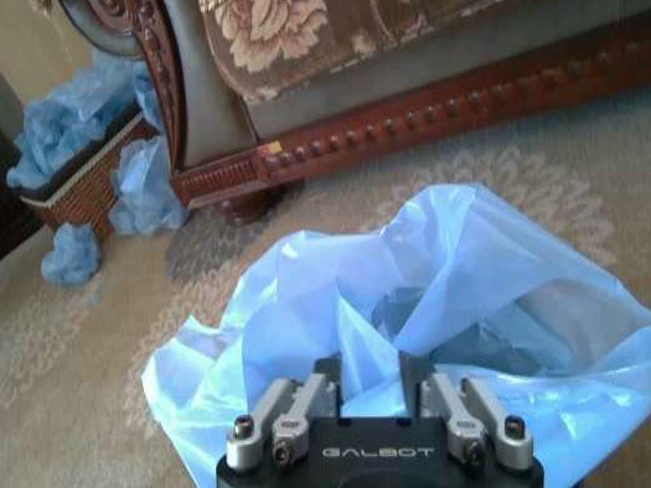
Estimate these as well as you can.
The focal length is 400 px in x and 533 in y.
How far is pixel (63, 170) from where the picture was taken (centimeters)? Just the number. -> 129.0
How far is pixel (132, 270) from where the picture was taken (centimeters)? Just the number. -> 116.5
How far is pixel (57, 382) from where the picture was taken (centimeters)? Just the number. -> 98.3
How far is pixel (50, 65) from where the picture was taken (centimeters)? Just the number. -> 213.8
How far is pixel (635, 79) from where the picture was taken (centimeters)? Just the number. -> 60.2
How far is pixel (58, 377) from where the picture was taken (centimeters)? Just the number. -> 99.8
what is distance between pixel (132, 270) and pixel (57, 382)
[centimeters] Just the number. -> 27.8
What distance is pixel (89, 21) from the camera at (centimeters)? Just the number. -> 81.9
